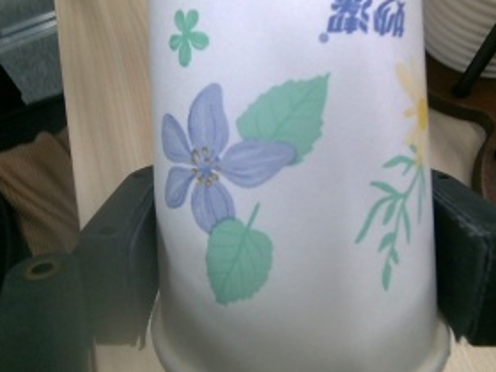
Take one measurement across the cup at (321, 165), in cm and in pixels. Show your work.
Real span ≈ 4.3 cm
Endpoints: (154, 167), (427, 165)
Span in pixels = √((427 − 154)² + (167 − 165)²) = 273 px
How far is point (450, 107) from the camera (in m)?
0.190
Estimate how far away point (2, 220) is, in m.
0.277
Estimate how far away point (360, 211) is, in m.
0.053
